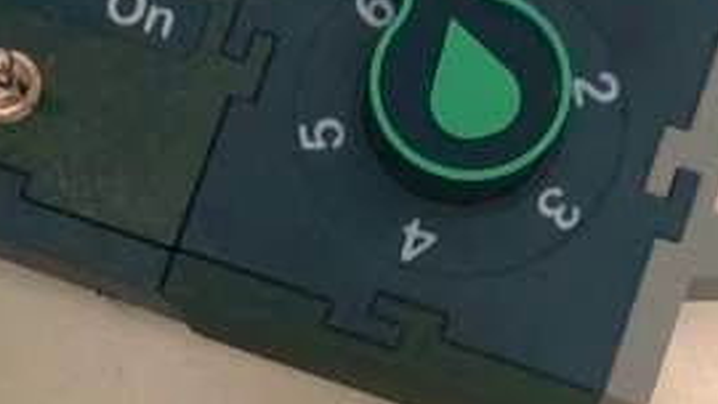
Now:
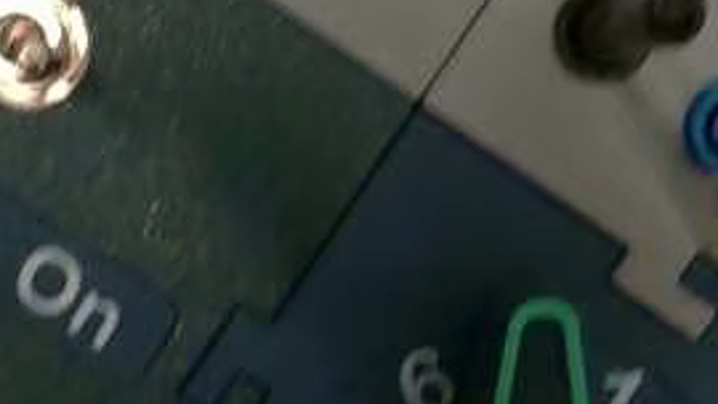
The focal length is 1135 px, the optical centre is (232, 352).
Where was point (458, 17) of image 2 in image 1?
out of view
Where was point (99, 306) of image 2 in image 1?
[160, 12]
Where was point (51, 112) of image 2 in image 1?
out of view
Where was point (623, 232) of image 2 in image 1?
out of view
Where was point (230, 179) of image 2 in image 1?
out of view
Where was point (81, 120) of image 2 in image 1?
out of view
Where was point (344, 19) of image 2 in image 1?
out of view
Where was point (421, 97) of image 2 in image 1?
out of view
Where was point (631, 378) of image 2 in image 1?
out of view
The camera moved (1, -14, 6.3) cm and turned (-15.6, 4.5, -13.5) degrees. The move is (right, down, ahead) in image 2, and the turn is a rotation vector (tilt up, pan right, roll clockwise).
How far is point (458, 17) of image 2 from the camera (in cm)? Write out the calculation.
In image 1: out of view, so can't triangulate
Estimated depth ≈ 15.4 cm
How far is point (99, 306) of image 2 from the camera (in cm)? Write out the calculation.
In image 1: (160, 12)
Lens distortion: small
With the camera's turn undone = (160, 12) rotated by (15.6, -4.5, 13.5) degrees = (187, -386)
Parallax in y = -386 - 306 = -692 px
Pixels from centre = -386 - 352 = -738 px
Depth = (focal length × move down - pixels from centre × move ahead) / parallax = (1135 × (-14) - (-738) × 6.3) / (-692) = (-15890 - (-4649.4)) / (-692) = -11240.6 / (-692) = 16.2 cm
